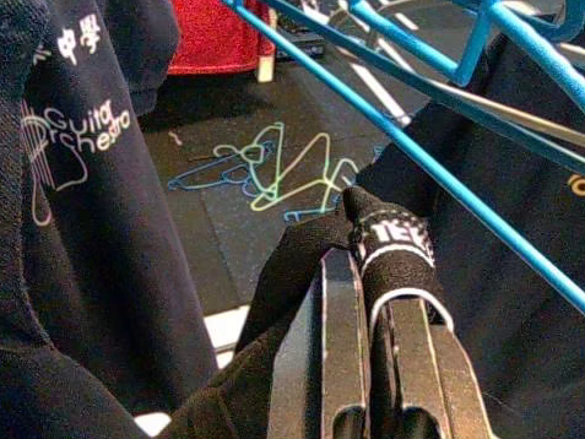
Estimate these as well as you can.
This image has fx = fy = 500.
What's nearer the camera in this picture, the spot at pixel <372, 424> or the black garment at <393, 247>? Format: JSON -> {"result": "spot at pixel <372, 424>"}
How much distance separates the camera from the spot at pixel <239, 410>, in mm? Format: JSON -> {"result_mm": 109}
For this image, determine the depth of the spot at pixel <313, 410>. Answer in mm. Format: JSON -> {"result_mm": 65}
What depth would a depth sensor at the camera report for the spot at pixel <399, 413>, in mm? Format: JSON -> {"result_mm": 64}
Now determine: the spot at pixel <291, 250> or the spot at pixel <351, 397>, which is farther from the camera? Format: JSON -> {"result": "spot at pixel <291, 250>"}
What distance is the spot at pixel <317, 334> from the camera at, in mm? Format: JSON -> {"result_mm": 78}
